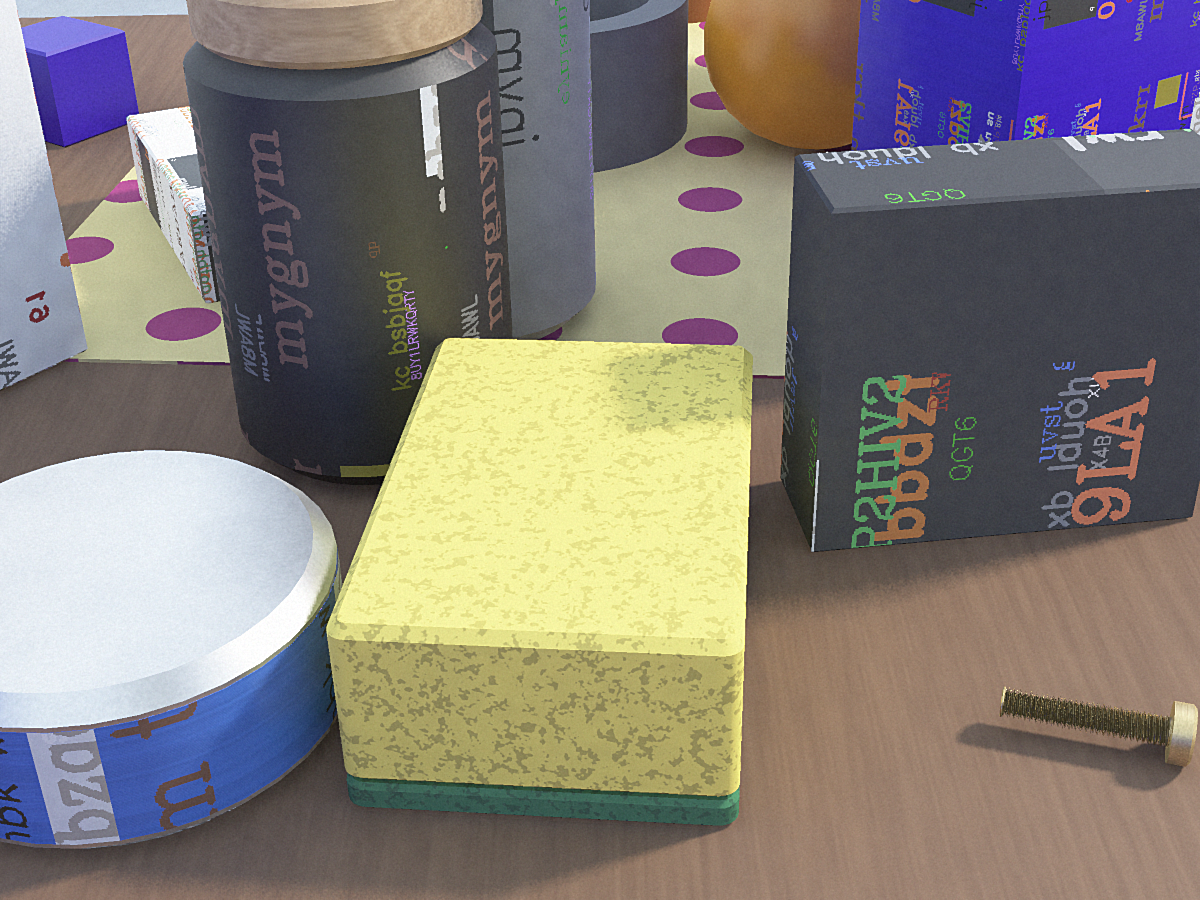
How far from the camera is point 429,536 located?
290 mm

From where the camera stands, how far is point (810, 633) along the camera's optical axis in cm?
33.0

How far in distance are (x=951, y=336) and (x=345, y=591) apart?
13.6cm

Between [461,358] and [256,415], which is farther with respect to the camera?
[256,415]

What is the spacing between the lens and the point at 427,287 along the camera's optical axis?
353mm

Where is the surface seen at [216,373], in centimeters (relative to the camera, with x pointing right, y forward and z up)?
(-10.3, 43.2, 2.1)

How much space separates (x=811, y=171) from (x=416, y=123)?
82 mm

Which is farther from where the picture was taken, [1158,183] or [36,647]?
[1158,183]

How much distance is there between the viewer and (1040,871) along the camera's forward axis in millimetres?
273

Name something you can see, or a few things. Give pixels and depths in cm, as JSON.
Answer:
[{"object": "bolt", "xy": [1113, 721], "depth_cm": 29.4}, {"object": "sponge", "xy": [555, 587], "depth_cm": 27.6}]

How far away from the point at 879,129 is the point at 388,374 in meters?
0.159

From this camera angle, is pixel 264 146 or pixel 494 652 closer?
pixel 494 652

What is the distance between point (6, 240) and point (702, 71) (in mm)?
314

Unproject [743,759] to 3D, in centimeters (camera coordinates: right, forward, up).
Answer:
(2.7, 29.8, -5.7)

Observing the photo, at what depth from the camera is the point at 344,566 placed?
35.3cm

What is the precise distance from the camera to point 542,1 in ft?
1.282

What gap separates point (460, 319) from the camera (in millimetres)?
362

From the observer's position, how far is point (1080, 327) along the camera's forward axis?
333mm
